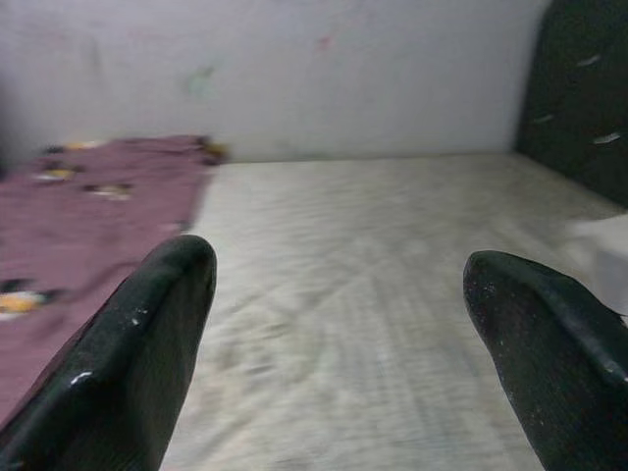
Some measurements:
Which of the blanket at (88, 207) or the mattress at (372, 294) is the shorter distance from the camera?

The mattress

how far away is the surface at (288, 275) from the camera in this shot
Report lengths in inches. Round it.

30 in

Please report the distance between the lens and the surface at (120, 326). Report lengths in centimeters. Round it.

6 cm

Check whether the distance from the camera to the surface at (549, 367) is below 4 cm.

Nope

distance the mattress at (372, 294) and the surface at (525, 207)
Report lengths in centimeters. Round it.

57 cm

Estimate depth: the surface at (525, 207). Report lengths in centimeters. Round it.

103 cm

